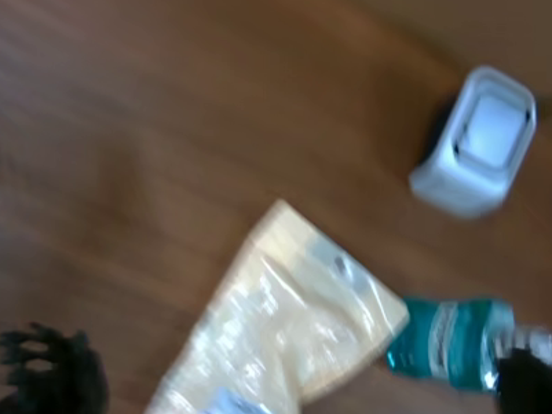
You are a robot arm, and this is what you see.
distance from camera to the spot at pixel (x=324, y=263) (cm):
41
distance from camera to the spot at pixel (x=108, y=59) (cm):
42
distance from camera to the spot at pixel (x=21, y=129) (cm):
39
distance from camera to the spot at pixel (x=478, y=55) (cm):
52
distance from camera to the spot at pixel (x=233, y=240) (cm):
42
